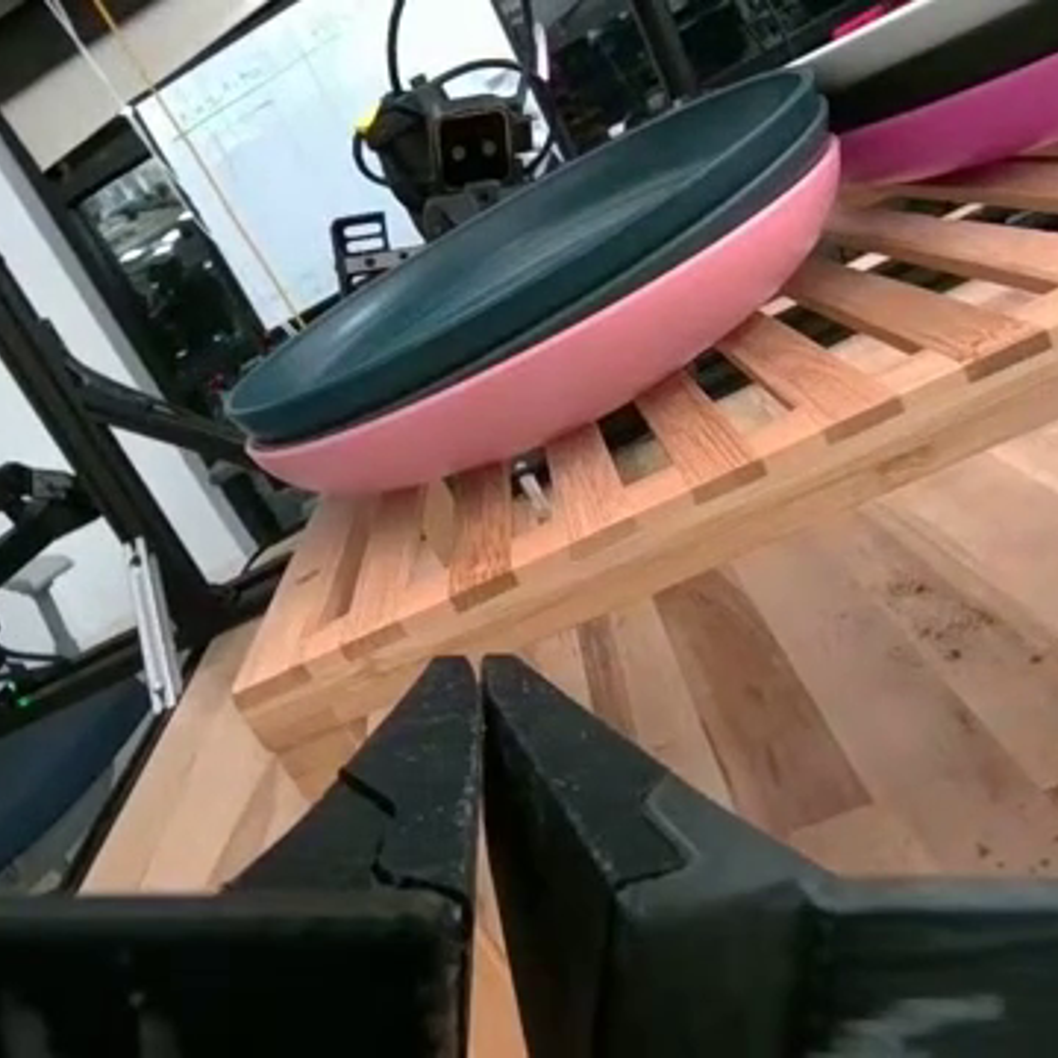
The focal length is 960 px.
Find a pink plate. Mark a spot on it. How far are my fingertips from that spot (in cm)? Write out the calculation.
Where the fingertips would meet: pixel (483, 693), depth ≈ 10.9 cm
Pink plate: pixel (595, 365), depth ≈ 22.8 cm
Forward = object depth − fingertip depth = 22.8 − 10.9 = 11.9 cm
Right of the fingertips ≈ 3.8 cm
Down from the fingertips ≈ -5.8 cm
Straight-line distance = √(forward² + right² + down²) = √(11.9² + 3.8² + (-5.8)²) = 13.8 cm
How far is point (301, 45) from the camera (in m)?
3.302
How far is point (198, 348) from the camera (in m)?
3.912
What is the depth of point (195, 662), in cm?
81.5
